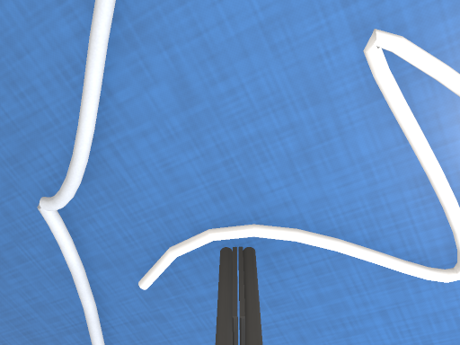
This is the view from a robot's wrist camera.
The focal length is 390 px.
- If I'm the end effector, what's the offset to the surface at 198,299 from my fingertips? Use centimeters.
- Left by 1.8cm; down by 3.0cm; forward by 1.0cm
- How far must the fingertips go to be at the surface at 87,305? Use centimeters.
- 8.1cm
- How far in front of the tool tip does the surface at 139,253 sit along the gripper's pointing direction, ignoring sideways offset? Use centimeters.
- 1.2cm
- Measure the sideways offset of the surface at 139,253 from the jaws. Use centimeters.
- Left by 4.4cm
